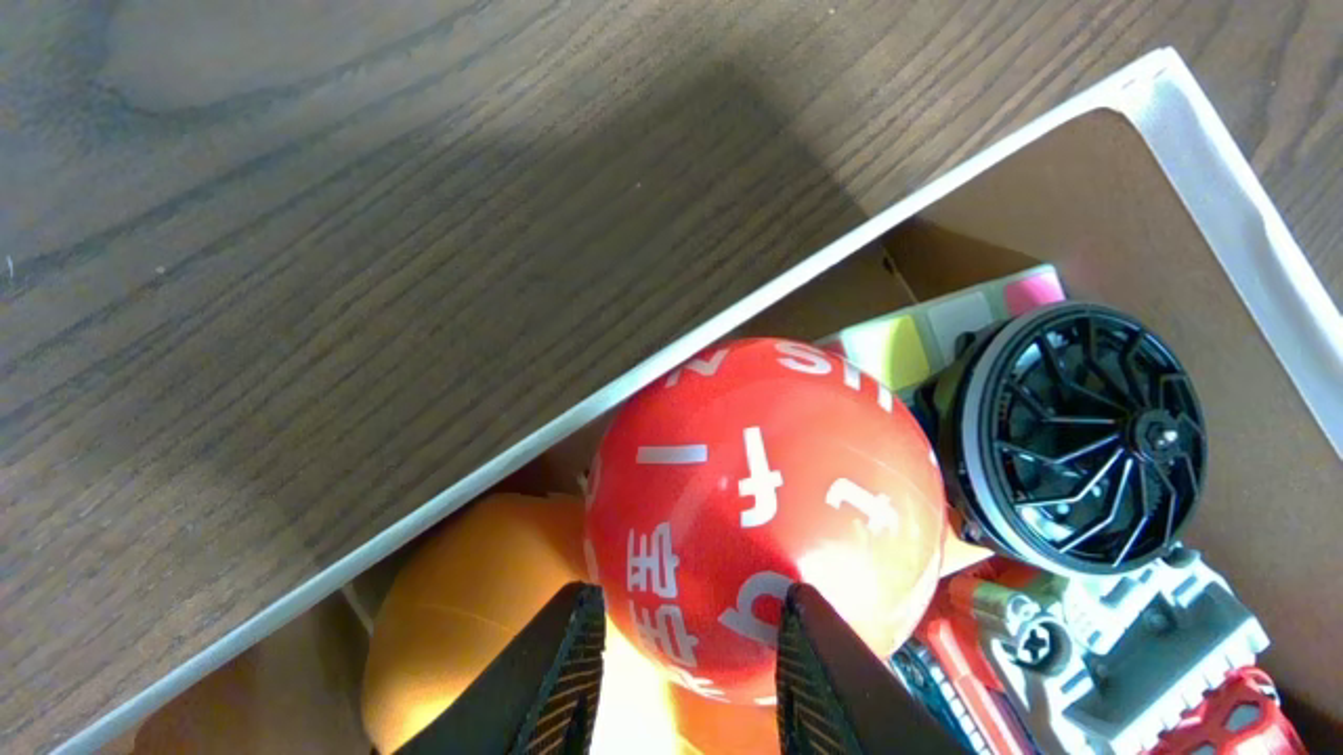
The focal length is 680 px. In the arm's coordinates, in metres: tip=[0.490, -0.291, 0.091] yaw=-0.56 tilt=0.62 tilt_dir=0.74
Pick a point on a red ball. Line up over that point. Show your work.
Red ball: pixel (766, 527)
Spot straight below the gripper: (664, 615)
Gap right in the picture ~ 0.013 m
Gap up in the picture ~ 0.013 m
Picture right, in the arm's axes = (cos(yaw), sin(yaw)) = (cos(-0.56), sin(-0.56)) = (0.847, -0.531)
Picture up, in the arm's axes = (-sin(yaw), cos(yaw)) = (0.531, 0.847)
Move = gap right * picture right + gap up * picture up = 0.013 * (0.847, -0.531) + 0.013 * (0.531, 0.847) = (0.018, 0.004) m
New position = tip + move = (0.490, -0.291) + (0.018, 0.004) = (0.508, -0.287) m
Length of the move = sqrt(0.018**2 + 0.004**2) = 0.018 m
Already lined up (within 0.02 m)? 0.018 < 0.02, so yes
